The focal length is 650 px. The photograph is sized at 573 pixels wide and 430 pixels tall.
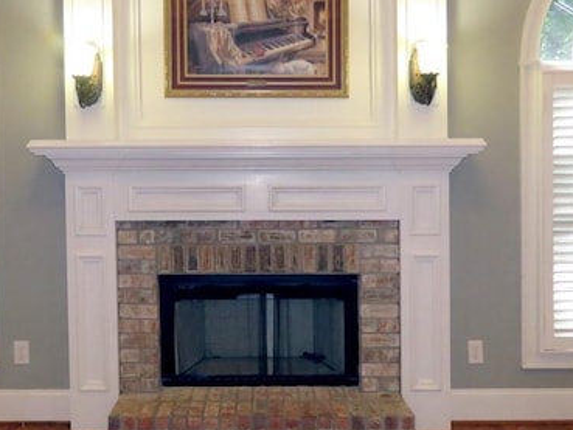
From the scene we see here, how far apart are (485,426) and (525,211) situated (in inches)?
44.1

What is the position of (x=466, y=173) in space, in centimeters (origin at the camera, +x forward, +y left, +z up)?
(341, -92, 22)

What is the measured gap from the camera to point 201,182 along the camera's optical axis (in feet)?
10.6

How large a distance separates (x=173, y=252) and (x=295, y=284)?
656 mm

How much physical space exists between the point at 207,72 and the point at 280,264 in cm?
105

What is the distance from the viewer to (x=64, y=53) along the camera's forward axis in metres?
3.17

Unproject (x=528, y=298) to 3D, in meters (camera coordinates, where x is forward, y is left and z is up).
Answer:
(3.46, -1.24, -0.43)

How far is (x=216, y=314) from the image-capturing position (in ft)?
11.4

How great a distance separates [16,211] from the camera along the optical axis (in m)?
3.29

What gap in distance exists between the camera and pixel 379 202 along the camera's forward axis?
3.29 meters

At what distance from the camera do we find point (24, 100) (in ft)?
10.7

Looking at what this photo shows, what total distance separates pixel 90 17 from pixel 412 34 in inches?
62.2

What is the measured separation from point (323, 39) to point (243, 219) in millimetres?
1004

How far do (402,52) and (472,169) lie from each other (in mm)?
712

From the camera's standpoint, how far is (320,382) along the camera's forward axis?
3.44 metres

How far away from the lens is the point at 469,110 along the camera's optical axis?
3.40m

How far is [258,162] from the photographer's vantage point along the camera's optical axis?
3186mm

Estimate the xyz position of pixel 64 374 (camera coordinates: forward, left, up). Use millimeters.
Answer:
(3370, 1169, -841)
